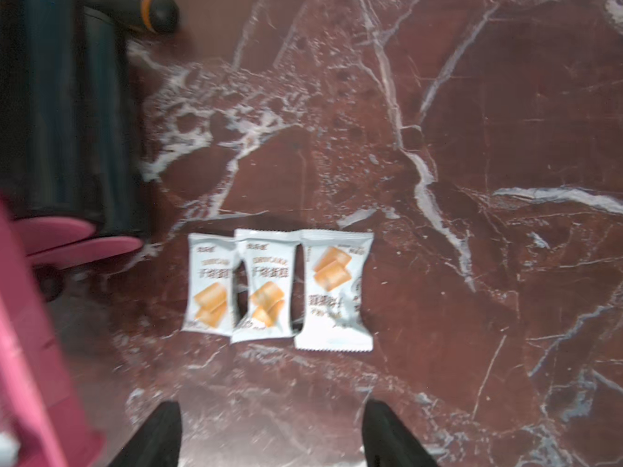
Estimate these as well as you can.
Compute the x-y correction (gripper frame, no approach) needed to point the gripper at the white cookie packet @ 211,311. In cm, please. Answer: Left 4.9 centimetres, then down 7.2 centimetres.
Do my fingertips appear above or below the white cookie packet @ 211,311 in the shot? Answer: Below.
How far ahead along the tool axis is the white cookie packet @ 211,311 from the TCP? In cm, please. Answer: 13.7 centimetres.
